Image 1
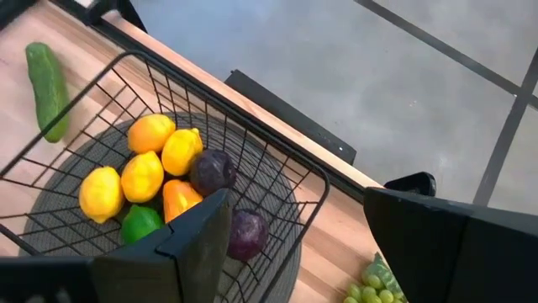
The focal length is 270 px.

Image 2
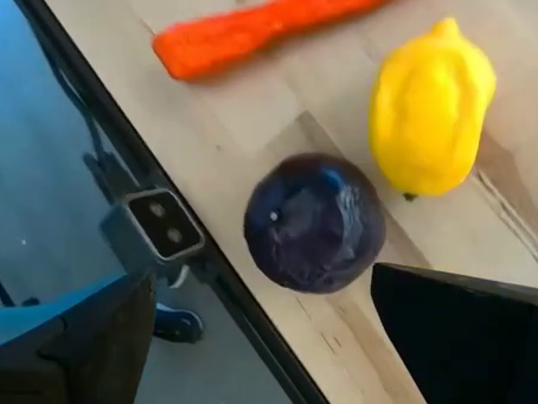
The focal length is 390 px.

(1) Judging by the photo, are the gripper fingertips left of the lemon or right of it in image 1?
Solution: Right.
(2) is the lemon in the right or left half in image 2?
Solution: Right.
